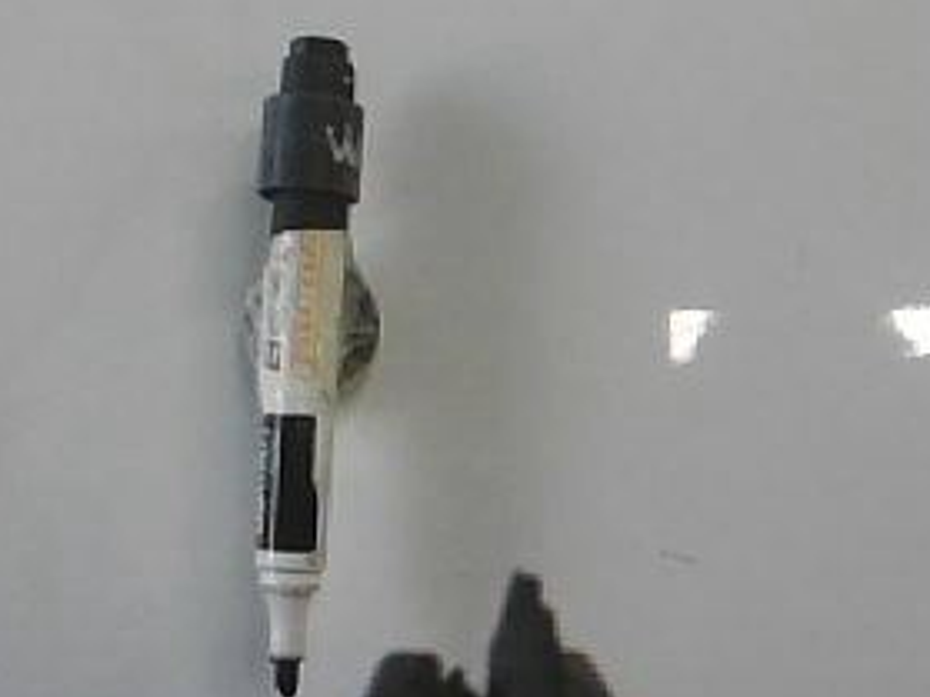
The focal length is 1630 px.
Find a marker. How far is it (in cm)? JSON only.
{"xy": [308, 121], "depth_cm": 33.9}
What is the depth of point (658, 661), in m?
0.36
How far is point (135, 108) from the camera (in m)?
0.37
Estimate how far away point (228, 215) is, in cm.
37.0
